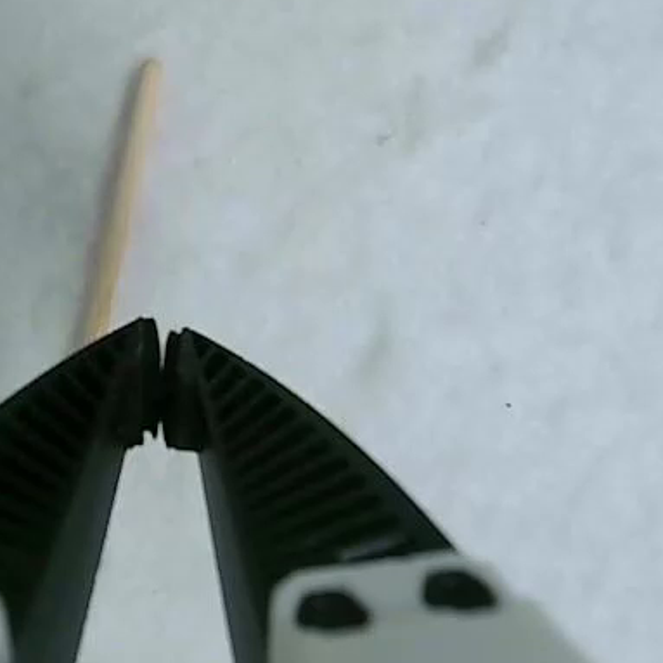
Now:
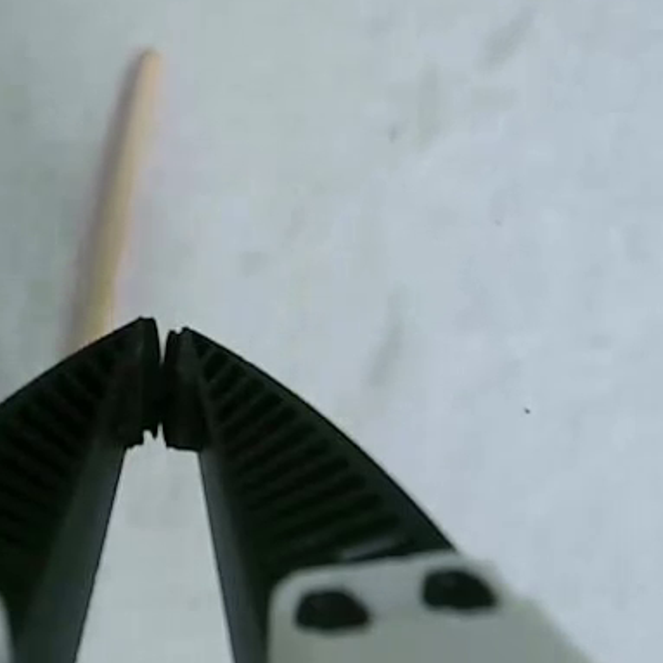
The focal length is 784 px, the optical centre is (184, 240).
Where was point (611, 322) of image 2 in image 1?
[596, 320]
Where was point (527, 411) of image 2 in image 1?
[512, 408]
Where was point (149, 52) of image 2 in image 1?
[150, 62]
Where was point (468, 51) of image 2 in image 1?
[456, 57]
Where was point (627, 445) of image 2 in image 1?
[611, 438]
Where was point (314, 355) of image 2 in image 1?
[307, 353]
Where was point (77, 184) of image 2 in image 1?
[79, 190]
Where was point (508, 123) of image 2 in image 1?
[495, 127]
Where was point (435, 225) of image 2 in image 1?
[424, 227]
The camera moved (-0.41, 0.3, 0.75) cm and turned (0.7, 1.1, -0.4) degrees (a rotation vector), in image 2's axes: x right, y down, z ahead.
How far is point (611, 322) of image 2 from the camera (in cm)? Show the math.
Match in image 1: (596, 320)
Lens distortion: small
Without the rotation = (596, 320) rotated by (-0.7, -1.1, 0.4) degrees = (577, 332)
Shift in x = 577 - 611 = -34 px
Pixels from centre = 577 - 184 = 393 px
Depth = (focal length × move right - pixels from centre × move ahead) / shift = (784 × (-0.41) - 393 × 0.75) / (-34) = (-321.44 - 294.75) / (-34) = -616.19 / (-34) = 18.1 cm
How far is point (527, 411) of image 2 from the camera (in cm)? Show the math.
Match in image 1: (512, 408)
Lens distortion: small
Without the rotation = (512, 408) rotated by (-0.7, -1.1, 0.4) degrees = (494, 419)
Shift in x = 494 - 527 = -33 px
Pixels from centre = 494 - 184 = 310 px
Depth = (focal length × move right - pixels from centre × move ahead) / shift = (784 × (-0.41) - 310 × 0.75) / (-33) = (-321.44 - 232.5) / (-33) = -553.94 / (-33) = 16.8 cm
